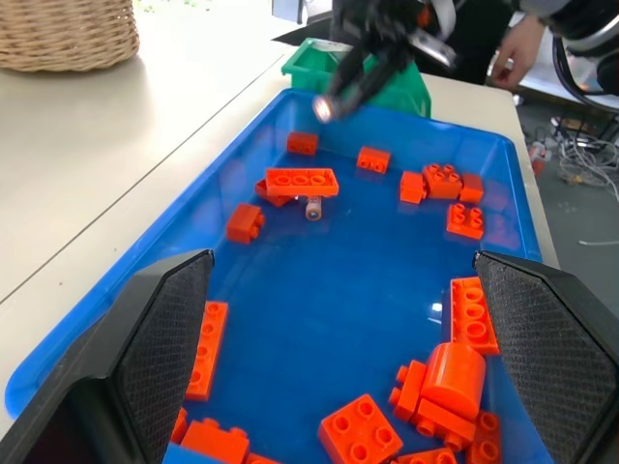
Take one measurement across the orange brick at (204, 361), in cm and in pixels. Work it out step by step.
Actual span ≈ 5.7 cm
Endpoints: (196, 399), (218, 302)
Span in pixels = √((218 - 196)² + (399 - 302)²) = 99 px
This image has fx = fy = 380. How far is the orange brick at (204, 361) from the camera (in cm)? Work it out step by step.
Depth = focal length × actual span / span in pixels = 380 × 5.7 / 99 = 21.9 cm
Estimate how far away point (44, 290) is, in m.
0.252
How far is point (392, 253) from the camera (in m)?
0.300
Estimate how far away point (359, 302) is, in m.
0.262
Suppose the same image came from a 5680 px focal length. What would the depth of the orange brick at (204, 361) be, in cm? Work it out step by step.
Depth = focal length × actual span / span in pixels = 5680 × 5.7 / 99 = 327.0 cm
